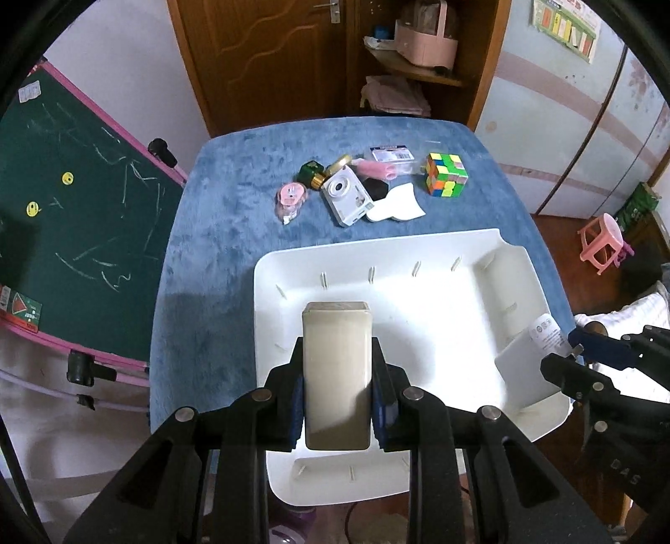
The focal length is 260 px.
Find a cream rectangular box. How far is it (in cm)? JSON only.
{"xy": [337, 368], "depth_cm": 9.3}
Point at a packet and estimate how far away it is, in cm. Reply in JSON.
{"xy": [392, 155], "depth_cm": 39.1}
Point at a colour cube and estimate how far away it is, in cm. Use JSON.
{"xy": [445, 174], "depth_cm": 34.7}
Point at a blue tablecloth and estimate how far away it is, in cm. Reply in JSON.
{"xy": [218, 260], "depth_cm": 34.5}
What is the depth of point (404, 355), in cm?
28.3
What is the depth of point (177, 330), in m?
0.300
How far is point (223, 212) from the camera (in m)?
0.385
